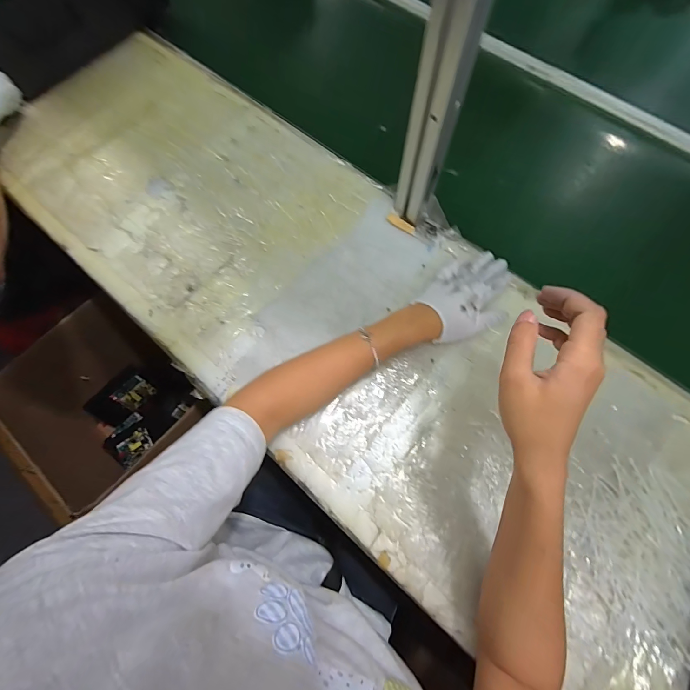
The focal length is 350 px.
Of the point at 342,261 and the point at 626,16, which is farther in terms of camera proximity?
the point at 626,16

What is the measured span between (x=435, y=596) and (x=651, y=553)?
247mm

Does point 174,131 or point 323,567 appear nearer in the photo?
point 323,567

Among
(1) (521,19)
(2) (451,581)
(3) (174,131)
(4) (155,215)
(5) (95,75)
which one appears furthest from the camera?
(1) (521,19)

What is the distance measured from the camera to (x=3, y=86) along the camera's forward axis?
61.3cm

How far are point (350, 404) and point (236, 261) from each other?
282 mm

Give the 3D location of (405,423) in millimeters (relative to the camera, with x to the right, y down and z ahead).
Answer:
(79, 103, 457)

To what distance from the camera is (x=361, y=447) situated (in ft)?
1.472

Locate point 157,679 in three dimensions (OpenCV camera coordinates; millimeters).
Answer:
(-103, 184, 193)

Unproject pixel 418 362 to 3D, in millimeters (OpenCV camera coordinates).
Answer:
(101, 25, 482)

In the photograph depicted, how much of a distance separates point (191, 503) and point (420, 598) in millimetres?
283

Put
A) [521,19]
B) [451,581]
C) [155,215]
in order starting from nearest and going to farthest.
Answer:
[451,581] < [155,215] < [521,19]

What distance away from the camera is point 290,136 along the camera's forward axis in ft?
2.051

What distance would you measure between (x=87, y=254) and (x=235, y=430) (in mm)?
418

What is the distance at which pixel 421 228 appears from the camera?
22.08 inches

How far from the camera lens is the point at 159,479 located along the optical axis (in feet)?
0.961

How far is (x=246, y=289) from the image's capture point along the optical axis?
520 mm

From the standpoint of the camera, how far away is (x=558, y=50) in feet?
3.352

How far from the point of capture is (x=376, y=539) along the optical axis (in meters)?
0.413

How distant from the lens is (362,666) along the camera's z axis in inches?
11.64

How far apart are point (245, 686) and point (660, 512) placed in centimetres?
46.6

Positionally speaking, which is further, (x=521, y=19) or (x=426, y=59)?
(x=521, y=19)

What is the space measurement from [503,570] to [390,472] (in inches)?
6.21
